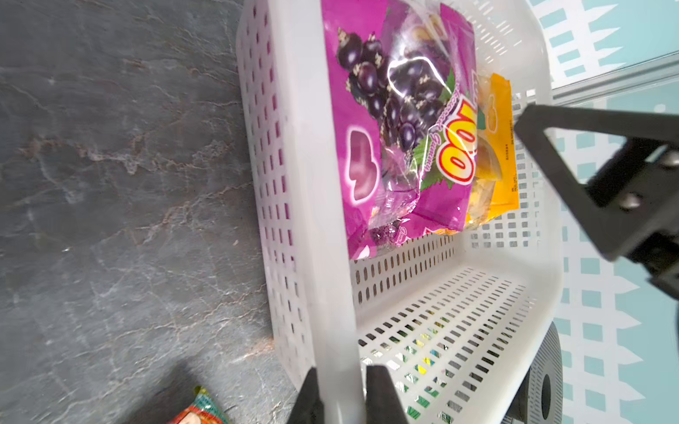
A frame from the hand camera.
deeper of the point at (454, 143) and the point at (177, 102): point at (454, 143)
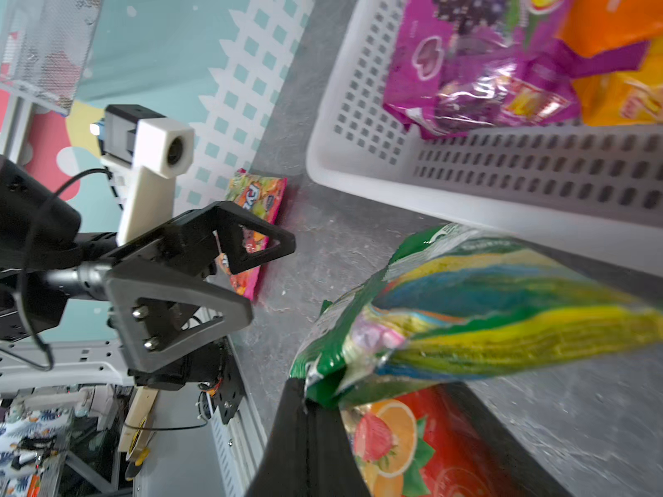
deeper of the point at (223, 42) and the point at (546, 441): point at (223, 42)
